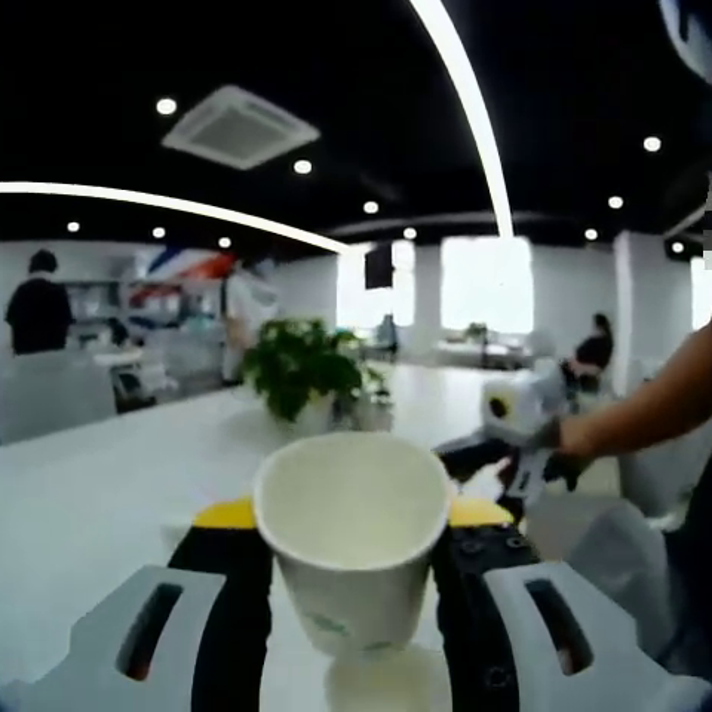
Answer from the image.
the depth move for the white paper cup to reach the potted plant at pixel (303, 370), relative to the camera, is farther
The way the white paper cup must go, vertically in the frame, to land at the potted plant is up.
